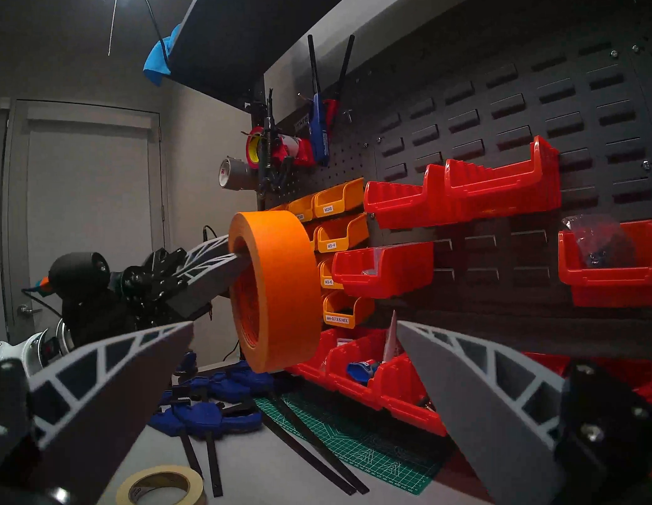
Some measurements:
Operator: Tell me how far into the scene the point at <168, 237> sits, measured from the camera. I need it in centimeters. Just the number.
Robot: 224.2
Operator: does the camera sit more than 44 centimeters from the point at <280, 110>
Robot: Yep.
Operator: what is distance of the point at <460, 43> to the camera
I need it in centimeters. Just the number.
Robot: 47.1
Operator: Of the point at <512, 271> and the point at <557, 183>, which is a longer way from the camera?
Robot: point at <512, 271>
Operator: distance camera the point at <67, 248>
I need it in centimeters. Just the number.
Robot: 175.6
